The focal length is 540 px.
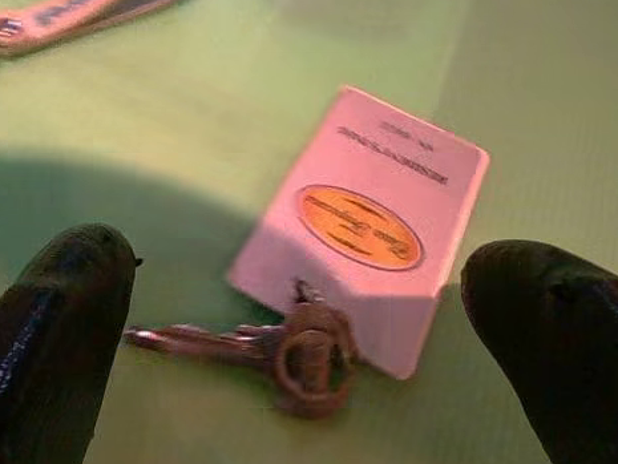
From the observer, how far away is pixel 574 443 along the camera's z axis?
7.9 cm

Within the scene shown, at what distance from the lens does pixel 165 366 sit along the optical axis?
0.12 meters

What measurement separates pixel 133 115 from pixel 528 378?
12.2 centimetres

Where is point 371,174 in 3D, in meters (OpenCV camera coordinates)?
(0.018, -0.017, 0.157)

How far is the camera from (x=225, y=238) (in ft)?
0.45

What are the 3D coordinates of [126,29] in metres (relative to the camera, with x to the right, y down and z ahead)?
(-0.060, -0.066, 0.166)

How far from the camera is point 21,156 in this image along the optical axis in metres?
0.14

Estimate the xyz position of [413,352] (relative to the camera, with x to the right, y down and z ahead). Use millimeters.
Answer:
(25, 29, 133)

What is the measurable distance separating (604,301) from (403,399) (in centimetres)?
6.3

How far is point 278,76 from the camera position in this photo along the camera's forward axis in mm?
170

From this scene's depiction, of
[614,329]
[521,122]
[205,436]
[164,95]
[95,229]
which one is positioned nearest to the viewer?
[614,329]

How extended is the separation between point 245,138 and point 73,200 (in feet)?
0.17

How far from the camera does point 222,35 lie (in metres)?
0.17

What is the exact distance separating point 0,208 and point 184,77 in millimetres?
67

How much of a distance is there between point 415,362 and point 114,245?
0.08m

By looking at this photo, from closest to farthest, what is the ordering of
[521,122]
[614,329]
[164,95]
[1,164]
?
[614,329] < [1,164] < [164,95] < [521,122]

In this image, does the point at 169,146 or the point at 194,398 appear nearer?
the point at 194,398

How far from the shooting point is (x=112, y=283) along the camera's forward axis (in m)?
0.08

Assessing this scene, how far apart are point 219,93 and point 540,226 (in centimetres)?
10.5

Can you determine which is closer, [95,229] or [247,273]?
[95,229]

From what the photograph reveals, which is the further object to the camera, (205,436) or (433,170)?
(433,170)

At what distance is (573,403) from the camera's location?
0.258 feet

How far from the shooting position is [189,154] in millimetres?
149
